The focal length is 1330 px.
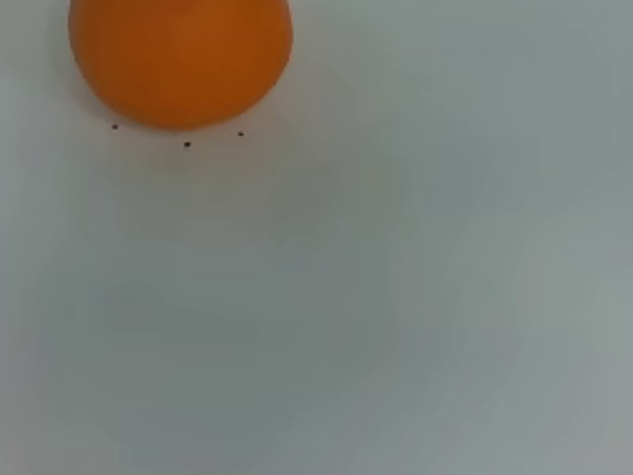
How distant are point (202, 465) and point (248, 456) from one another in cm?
1.4

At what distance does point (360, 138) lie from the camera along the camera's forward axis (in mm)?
498

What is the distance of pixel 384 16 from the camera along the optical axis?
0.54 metres

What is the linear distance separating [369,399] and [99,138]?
14.4 centimetres

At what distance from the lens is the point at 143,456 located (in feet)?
1.35

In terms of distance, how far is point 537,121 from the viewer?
509 millimetres

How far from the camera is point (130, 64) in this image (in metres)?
0.47

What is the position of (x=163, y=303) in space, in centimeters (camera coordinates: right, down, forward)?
(-5.1, 2.2, 44.7)

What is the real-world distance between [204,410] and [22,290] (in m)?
0.08

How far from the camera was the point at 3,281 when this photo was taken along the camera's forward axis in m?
0.45

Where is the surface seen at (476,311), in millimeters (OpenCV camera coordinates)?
(53, 25, 453)

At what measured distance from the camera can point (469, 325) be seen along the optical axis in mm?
449

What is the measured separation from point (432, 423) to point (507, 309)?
5.2 cm

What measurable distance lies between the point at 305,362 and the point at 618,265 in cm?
11.7

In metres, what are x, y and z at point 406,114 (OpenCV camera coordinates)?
(0.034, -0.047, 0.507)

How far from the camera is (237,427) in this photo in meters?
0.42

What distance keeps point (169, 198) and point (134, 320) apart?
5.3 cm

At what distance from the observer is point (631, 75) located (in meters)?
0.53
